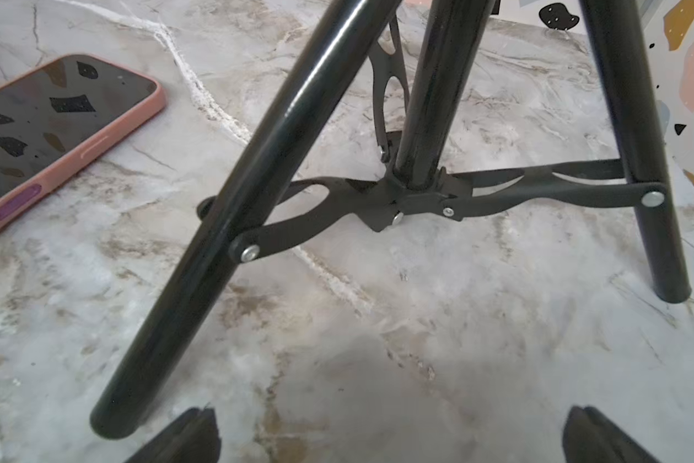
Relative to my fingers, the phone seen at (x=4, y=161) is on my left.
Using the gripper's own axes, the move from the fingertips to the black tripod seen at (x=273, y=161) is 3.6 centimeters left, 5.2 centimeters up and 4.0 centimeters forward.
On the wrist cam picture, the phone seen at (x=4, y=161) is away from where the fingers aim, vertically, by 2.9 centimeters up.
